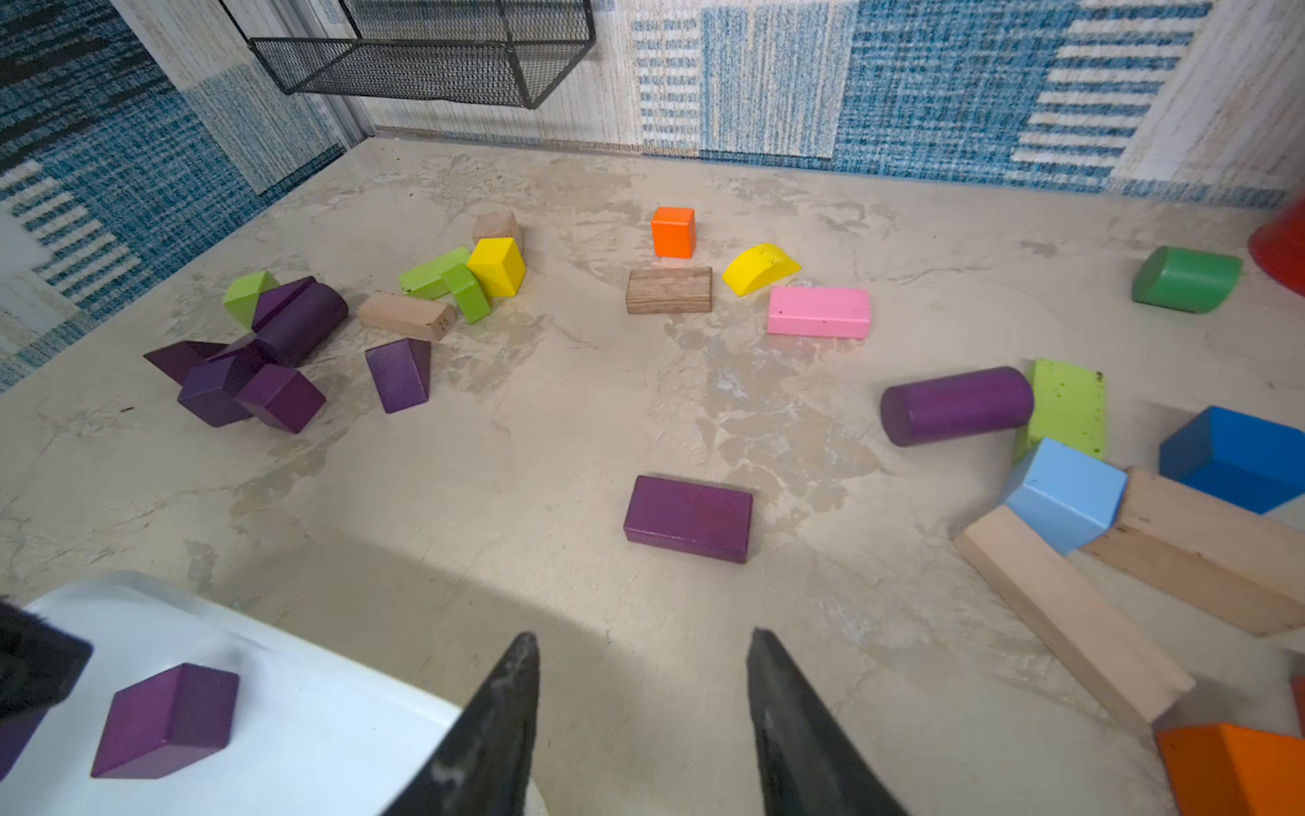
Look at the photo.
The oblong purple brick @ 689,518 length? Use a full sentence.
The physical length of the oblong purple brick @ 689,518 comes to roughly 5.9 centimeters.
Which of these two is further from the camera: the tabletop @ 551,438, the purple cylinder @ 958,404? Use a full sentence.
Of the pair the tabletop @ 551,438 and the purple cylinder @ 958,404, the one farther out is the tabletop.
